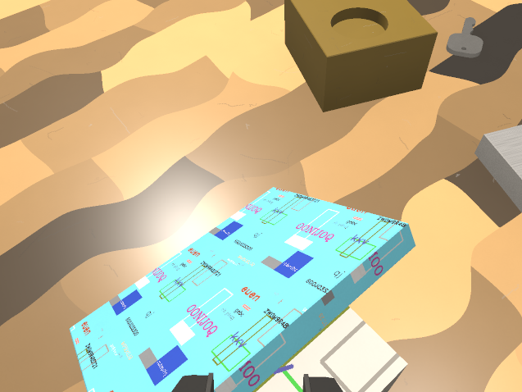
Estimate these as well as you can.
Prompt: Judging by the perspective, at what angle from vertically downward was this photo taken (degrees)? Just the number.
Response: 37

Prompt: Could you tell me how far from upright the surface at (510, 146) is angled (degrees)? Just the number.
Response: 90

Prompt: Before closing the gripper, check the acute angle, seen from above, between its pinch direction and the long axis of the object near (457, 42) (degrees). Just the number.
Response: 68

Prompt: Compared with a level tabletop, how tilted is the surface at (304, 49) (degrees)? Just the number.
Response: 90

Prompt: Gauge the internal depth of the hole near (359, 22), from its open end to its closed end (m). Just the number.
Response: 0.008

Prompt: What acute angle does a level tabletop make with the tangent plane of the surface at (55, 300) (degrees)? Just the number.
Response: 0

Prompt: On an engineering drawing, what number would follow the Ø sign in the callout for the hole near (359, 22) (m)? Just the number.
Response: 0.039

